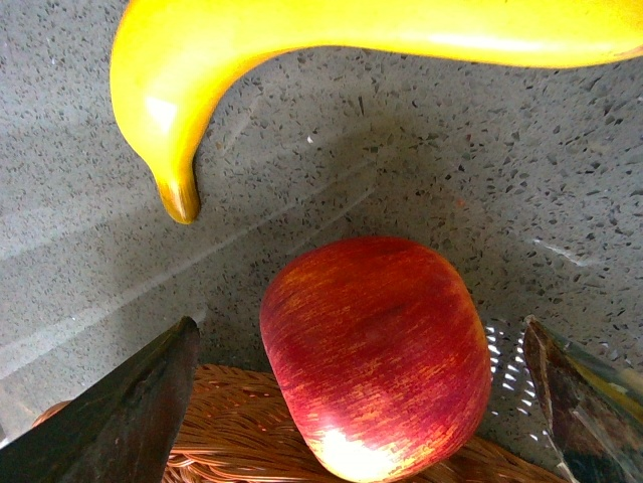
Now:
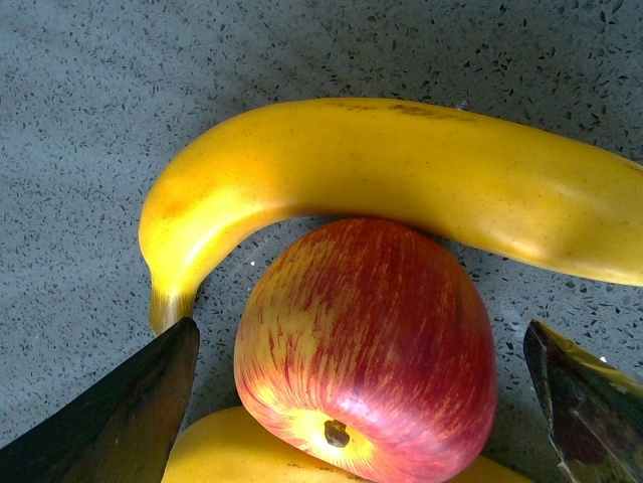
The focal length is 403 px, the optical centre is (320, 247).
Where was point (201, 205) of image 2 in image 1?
out of view
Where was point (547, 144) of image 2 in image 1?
out of view
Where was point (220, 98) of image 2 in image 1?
out of view
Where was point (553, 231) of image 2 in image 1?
out of view
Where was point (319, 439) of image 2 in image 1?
out of view
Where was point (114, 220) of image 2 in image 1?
out of view
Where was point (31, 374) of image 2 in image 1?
[16, 96]
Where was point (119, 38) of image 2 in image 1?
out of view
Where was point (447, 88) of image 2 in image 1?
out of view
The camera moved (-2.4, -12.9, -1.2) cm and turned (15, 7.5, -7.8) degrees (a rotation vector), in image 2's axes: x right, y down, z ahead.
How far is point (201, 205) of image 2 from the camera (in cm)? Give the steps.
Match in image 1: out of view, so can't triangulate
Estimated depth ≈ 13.8 cm
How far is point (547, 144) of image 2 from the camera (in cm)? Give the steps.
Match in image 1: out of view, so can't triangulate
Estimated depth ≈ 10.7 cm
